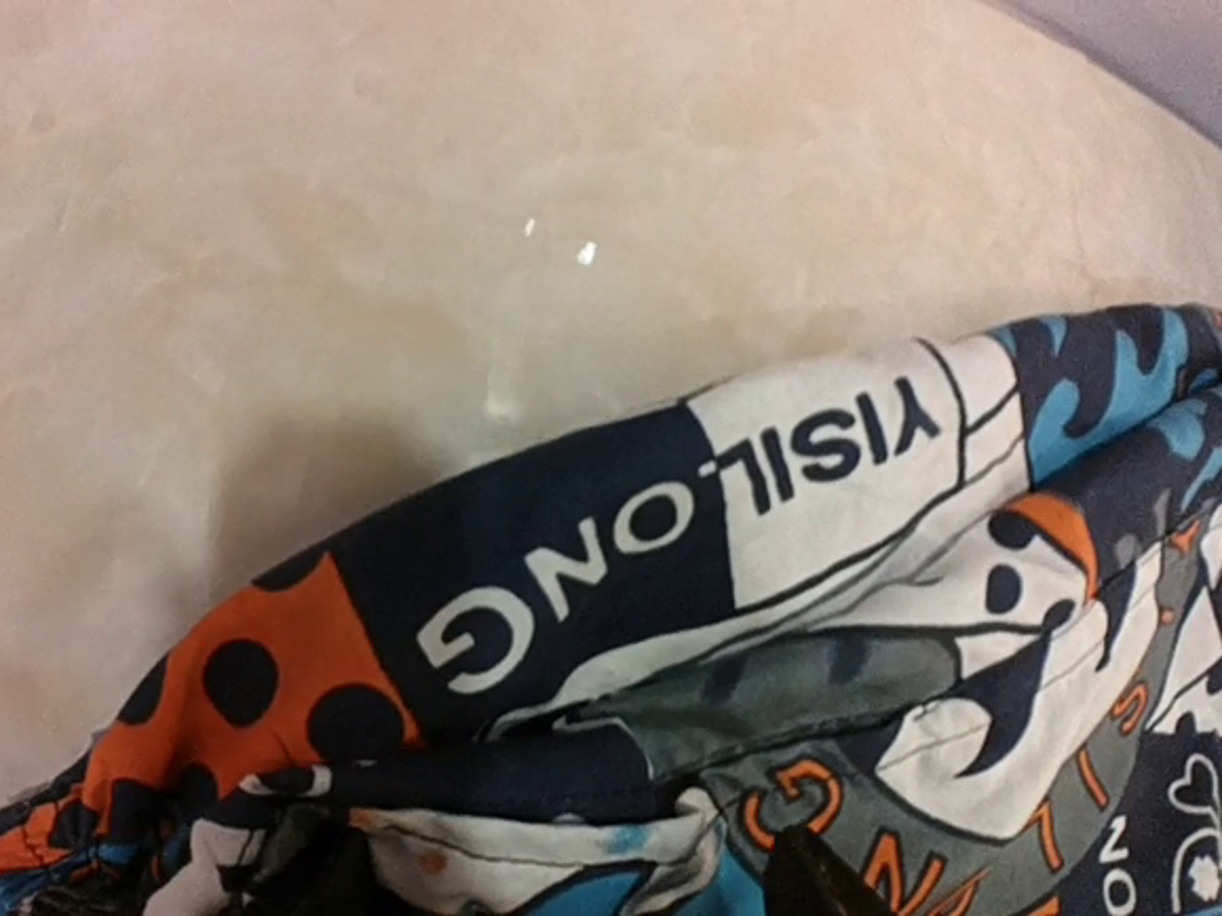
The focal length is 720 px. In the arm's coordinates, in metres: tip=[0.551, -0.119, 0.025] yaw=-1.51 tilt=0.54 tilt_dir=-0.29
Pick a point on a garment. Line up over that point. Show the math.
Garment: at (893, 600)
Going straight down, the gripper lands at: (569, 867)
Error right in the picture: about 0.056 m
Error up in the picture: about 0.037 m
Picture right, in the arm's axes = (cos(yaw), sin(yaw)) = (cos(-1.51), sin(-1.51)) = (0.061, -0.998)
Picture up, in the arm's axes = (-sin(yaw), cos(yaw)) = (0.998, 0.061)
Move = error right * picture right + error up * picture up = 0.056 * (0.061, -0.998) + 0.037 * (0.998, 0.061) = (0.040, -0.054) m
Goal = tip + move = (0.551, -0.119) + (0.040, -0.054) = (0.591, -0.173) m
Length of the move = sqrt(0.040^2 + (-0.054)^2) = 0.067 m
Lined up already (within 0.02 m)? 0.067 >= 0.02, so no
